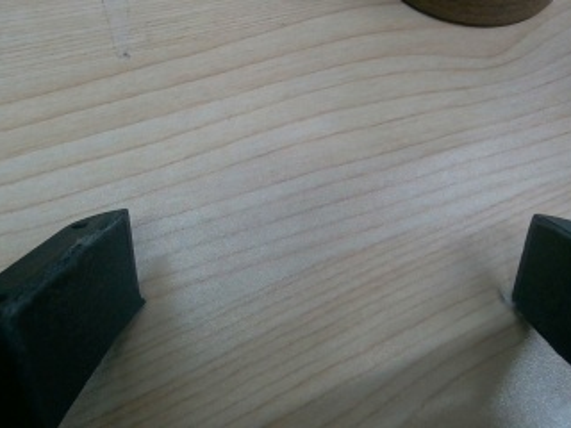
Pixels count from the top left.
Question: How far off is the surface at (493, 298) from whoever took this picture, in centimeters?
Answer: approx. 9.6 centimeters

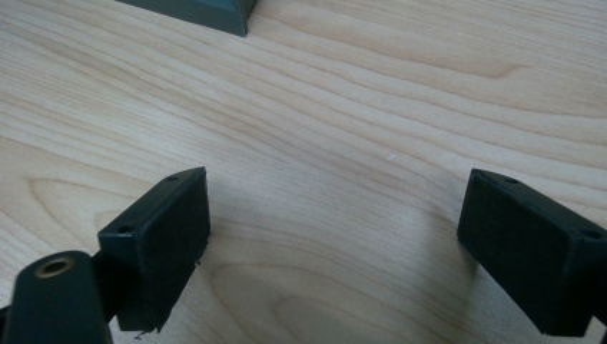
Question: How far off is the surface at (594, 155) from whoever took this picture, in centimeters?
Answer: approx. 11.4 centimeters

